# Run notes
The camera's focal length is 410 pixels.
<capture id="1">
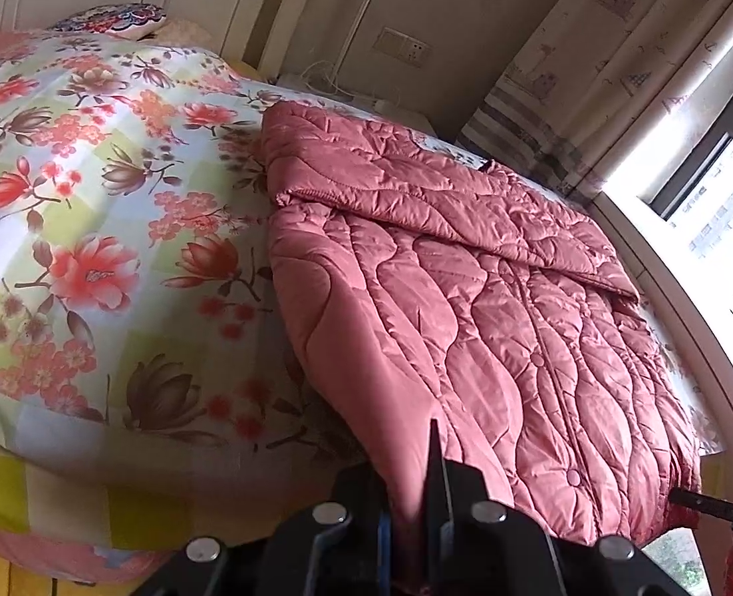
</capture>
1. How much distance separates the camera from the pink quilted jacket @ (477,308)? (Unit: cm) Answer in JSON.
{"estimate_cm": 33.9}
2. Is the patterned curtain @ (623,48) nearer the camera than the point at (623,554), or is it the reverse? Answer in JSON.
{"estimate": "point at (623,554)"}
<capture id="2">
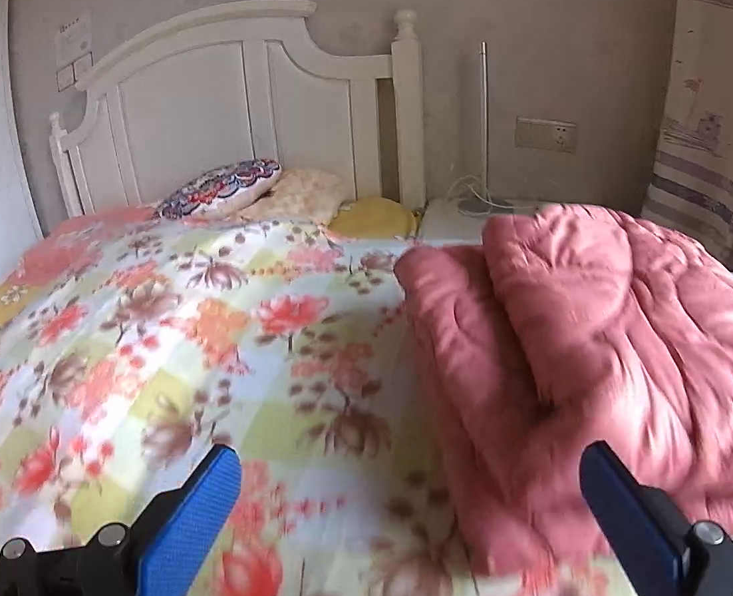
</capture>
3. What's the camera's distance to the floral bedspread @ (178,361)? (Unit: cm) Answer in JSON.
{"estimate_cm": 35.6}
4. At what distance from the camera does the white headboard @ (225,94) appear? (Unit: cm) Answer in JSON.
{"estimate_cm": 113.9}
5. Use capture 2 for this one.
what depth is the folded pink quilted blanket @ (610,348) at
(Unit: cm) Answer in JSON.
{"estimate_cm": 15.9}
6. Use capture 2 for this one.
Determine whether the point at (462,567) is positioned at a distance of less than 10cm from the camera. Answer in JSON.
{"estimate": false}
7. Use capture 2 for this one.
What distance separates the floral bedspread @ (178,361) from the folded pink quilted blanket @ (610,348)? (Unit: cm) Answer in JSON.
{"estimate_cm": 34.9}
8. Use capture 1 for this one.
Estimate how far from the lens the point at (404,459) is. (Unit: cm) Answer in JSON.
{"estimate_cm": 9.4}
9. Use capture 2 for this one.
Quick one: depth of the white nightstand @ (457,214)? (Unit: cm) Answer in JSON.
{"estimate_cm": 104.9}
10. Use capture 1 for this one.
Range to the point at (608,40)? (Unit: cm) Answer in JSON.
{"estimate_cm": 80.0}
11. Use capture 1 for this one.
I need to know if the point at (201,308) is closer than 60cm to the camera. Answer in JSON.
{"estimate": true}
